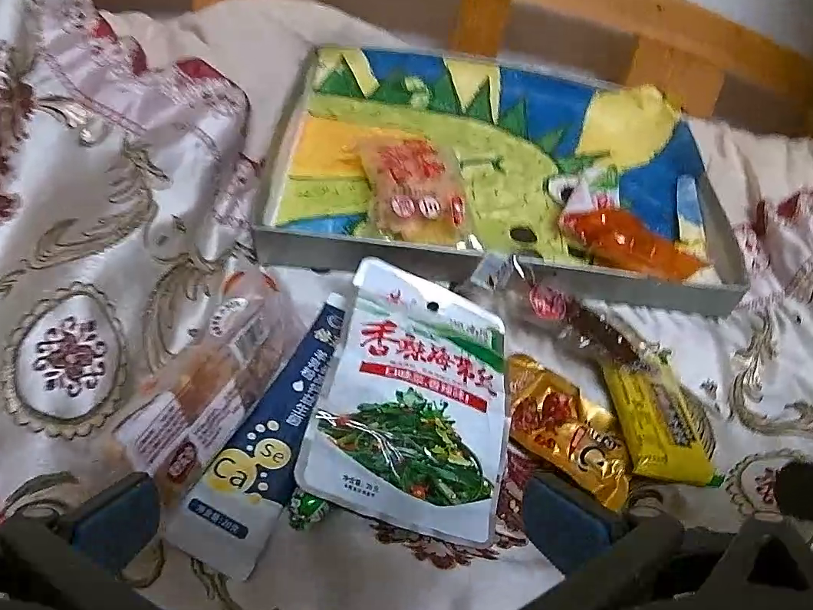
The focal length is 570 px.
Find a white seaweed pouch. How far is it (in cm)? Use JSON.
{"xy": [407, 430], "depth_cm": 26.1}
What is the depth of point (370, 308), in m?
0.308
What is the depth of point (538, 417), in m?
0.293
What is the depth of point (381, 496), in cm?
24.2
